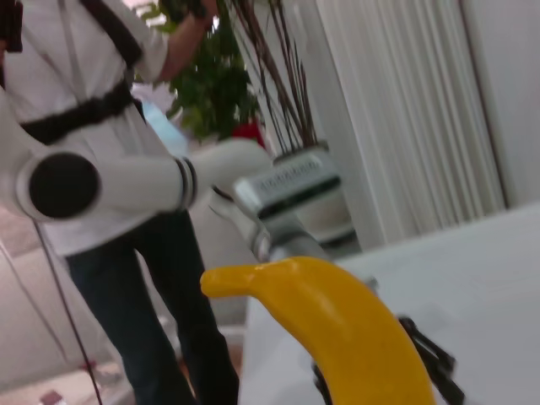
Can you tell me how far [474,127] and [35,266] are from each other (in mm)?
1802

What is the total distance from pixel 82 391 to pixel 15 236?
0.693 m

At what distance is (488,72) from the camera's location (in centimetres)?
137.3

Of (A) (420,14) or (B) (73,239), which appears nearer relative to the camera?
(B) (73,239)

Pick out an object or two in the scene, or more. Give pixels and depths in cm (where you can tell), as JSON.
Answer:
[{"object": "banana", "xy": [337, 324]}, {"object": "potted plant", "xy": [229, 76], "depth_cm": 316.7}, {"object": "white shirt", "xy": [89, 74], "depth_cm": 102.4}]

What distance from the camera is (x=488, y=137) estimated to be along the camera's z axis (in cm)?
150.2

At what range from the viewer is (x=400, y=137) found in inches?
62.84

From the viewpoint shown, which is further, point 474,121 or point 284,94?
point 284,94

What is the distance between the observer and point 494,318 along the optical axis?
53.6 cm

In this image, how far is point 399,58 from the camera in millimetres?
1488

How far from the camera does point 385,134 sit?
1.613 metres

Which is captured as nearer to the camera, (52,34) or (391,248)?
(391,248)

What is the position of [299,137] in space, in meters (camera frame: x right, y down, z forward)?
(0.116, -0.321, 2.492)

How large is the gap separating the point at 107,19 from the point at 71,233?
448 mm

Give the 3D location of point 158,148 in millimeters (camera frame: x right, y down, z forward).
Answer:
(-265, -126, 1159)

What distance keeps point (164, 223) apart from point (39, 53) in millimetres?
427

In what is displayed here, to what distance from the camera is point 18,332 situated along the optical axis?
7.556 feet

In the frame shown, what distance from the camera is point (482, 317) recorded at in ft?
1.784
